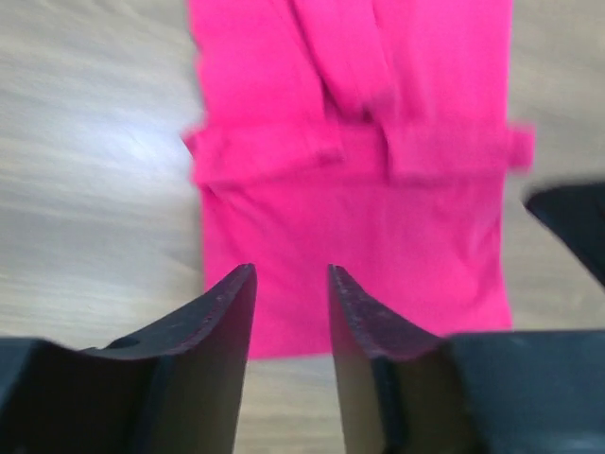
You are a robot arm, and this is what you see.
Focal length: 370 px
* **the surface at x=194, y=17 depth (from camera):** 8.6 in.
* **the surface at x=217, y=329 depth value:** 3.5 in.
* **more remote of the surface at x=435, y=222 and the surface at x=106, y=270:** The surface at x=435, y=222.
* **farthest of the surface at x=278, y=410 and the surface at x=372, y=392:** The surface at x=278, y=410.
